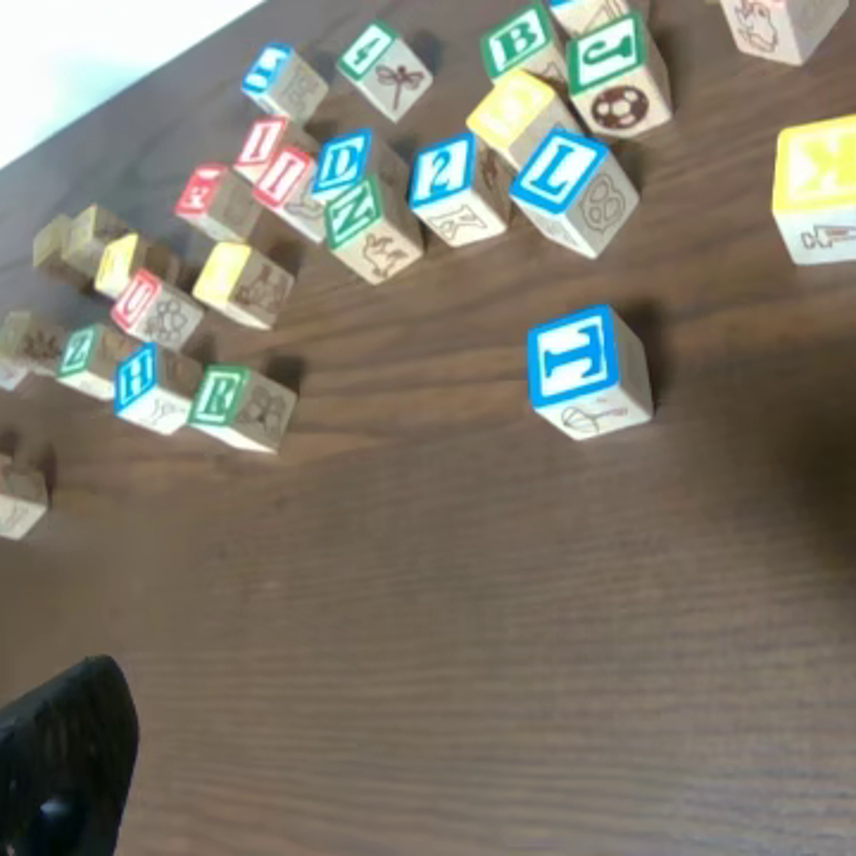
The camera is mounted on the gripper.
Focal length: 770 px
> Swiping the wooden cube at pixel <838, 174> toward the gripper: right or left, from the camera's view?
left
> Scrolling through this picture from its lower end, which of the wooden cube at pixel <838, 174> or the blue-faced cube at pixel <590, 388> do you come across first?
the blue-faced cube
> From the camera's view, which side of the wooden cube at pixel <838, 174> should I push, right or left, to slide it toward the blue-faced cube at pixel <590, 388>?
right
> Would nudging the camera rightward bring the blue-faced cube at pixel <590, 388> closer to the middle of the view?
yes
> If the picture loses rows of pixels from its top, does the wooden cube at pixel <838, 174> outlast the blue-faced cube at pixel <590, 388>?
no
